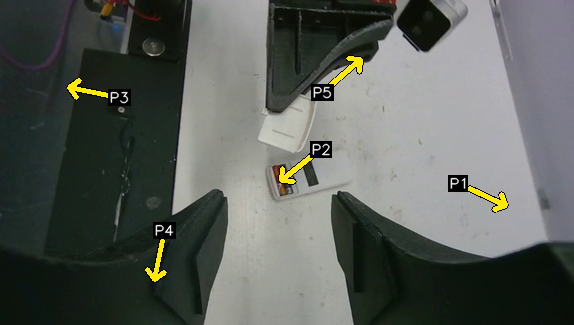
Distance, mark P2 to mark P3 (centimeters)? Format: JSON {"result_cm": 31}
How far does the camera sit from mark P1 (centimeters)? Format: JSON {"result_cm": 57}
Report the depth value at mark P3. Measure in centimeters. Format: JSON {"result_cm": 38}
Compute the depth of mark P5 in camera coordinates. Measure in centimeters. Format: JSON {"result_cm": 27}
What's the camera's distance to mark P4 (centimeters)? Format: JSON {"result_cm": 6}
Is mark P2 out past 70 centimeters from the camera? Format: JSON {"result": false}
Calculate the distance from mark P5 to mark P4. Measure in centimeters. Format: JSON {"result_cm": 26}
